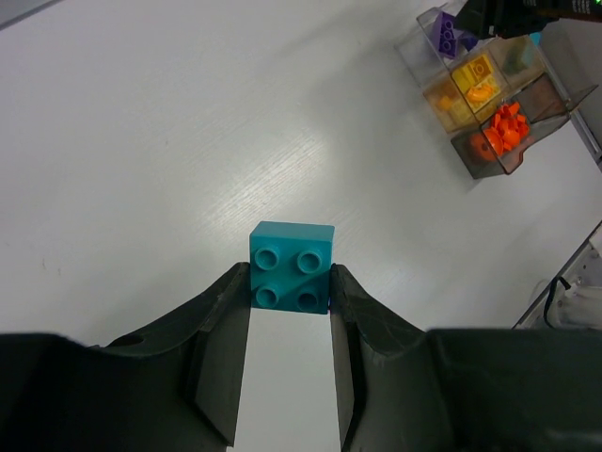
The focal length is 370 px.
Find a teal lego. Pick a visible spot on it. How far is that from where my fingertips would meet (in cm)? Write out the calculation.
Where the fingertips would meet: at (289, 271), depth ≈ 14.9 cm
Teal lego: at (292, 253), depth ≈ 13.7 cm
Ahead = object depth − fingertip depth = 13.7 − 14.9 = -1.2 cm
Right of the fingertips ≈ 0.2 cm
Down from the fingertips ≈ -0.8 cm
Distance = √(ahead² + right² + down²) = √((-1.2)² + 0.2² + (-0.8)²) = 1.5 cm
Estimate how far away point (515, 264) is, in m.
0.573
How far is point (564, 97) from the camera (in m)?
0.591
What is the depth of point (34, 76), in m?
0.381
